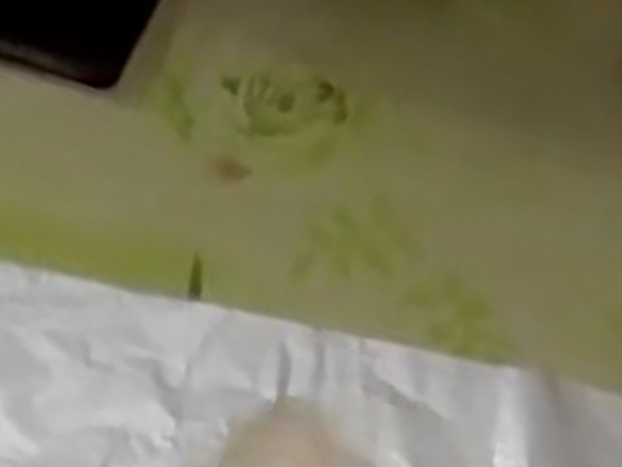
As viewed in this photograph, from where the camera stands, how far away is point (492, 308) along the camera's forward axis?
559 mm

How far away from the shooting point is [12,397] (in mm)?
470

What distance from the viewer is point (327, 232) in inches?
22.16

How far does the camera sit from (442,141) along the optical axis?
2.013 feet

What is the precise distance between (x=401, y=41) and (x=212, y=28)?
3.38 inches

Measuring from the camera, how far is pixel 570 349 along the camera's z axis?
55.4 cm

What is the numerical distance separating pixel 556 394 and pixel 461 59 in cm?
19.5

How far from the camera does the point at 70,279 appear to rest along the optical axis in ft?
1.688

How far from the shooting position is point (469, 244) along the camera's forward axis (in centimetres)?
57.8

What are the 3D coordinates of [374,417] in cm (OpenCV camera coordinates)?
(2.1, 6.4, 49.8)

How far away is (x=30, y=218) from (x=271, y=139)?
0.116 m

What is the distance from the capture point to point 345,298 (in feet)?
1.776

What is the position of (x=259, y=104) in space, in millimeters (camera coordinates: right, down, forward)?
(-22, -55, 610)

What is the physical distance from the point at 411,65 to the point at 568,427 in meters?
0.206

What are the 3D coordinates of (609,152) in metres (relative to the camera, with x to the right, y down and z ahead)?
(0.123, -0.033, 0.623)

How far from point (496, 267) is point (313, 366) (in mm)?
101

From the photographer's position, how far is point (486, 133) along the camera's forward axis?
62.3cm
